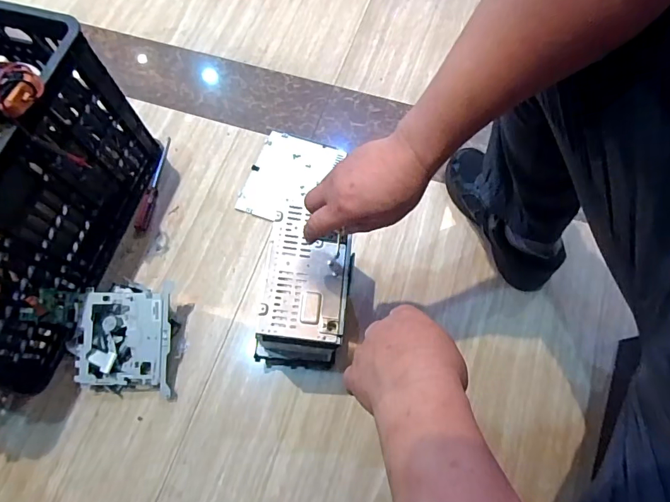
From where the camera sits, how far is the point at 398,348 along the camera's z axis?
29.8 centimetres

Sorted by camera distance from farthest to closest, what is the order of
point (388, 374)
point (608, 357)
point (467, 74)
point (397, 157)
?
point (608, 357), point (397, 157), point (467, 74), point (388, 374)

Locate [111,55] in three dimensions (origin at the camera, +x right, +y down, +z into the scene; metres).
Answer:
(-0.496, -0.433, 0.933)

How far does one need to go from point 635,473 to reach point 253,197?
653 mm

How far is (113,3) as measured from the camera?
3.263 feet

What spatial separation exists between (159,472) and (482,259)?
0.612 m

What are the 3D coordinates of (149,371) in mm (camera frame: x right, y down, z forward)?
(-289, 188, 655)

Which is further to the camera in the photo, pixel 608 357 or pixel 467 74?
pixel 608 357

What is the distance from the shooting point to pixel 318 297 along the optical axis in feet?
1.673

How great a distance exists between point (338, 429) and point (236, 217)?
401 mm

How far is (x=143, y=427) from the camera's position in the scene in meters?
0.658

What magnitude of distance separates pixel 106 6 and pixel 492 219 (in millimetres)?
1000

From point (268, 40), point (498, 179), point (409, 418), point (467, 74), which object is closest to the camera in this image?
point (409, 418)

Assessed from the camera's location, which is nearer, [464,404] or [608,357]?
[464,404]

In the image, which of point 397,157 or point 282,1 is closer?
point 397,157

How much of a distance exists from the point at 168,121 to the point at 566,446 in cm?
90.0

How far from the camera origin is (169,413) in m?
0.659

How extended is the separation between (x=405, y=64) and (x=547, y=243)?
0.486 meters

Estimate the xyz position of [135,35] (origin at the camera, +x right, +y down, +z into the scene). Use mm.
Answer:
(-455, -494, 962)

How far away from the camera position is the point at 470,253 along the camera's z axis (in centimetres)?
72.0

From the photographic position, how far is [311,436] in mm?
636

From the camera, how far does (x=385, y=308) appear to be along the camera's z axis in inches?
27.54

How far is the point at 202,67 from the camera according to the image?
89.9 centimetres
